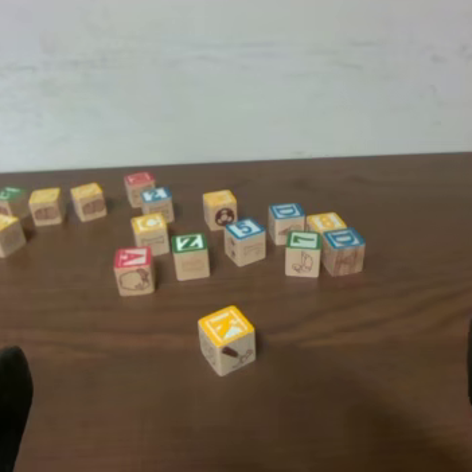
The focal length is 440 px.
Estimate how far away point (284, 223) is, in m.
0.425
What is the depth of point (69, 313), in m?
0.360
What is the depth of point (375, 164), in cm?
60.0
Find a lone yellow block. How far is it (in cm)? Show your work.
Pixel: (227, 336)
Edge pixels: (215, 311), (240, 368)
Span in the image = sqrt((240 - 215)**2 + (368 - 311)**2) = 62 px
Physical span ~ 4.3 cm
Distance from the camera = focal length * physical span / span in the image = 440 * 4.3 / 62 = 30.5 cm
